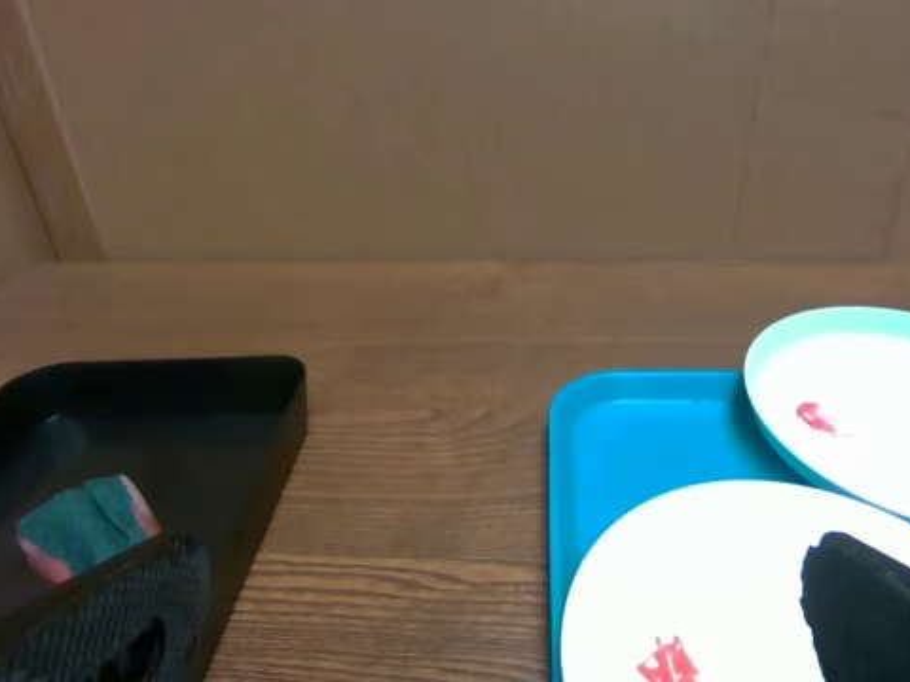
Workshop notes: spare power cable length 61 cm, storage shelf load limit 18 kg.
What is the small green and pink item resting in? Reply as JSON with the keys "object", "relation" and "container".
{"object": "green and pink item", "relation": "in", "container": "black tray"}
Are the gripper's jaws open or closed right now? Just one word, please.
Open
How far away does the spot near (84, 525) sit from the point where this was shot?
28.5 centimeters
gripper to the white plate near (715, 580) move?? left right up down fwd back
right 9.5 centimeters, down 14.9 centimeters and forward 13.4 centimeters
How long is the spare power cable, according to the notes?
61 cm
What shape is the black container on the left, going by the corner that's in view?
It looks like a rectangular tray with rounded corners.
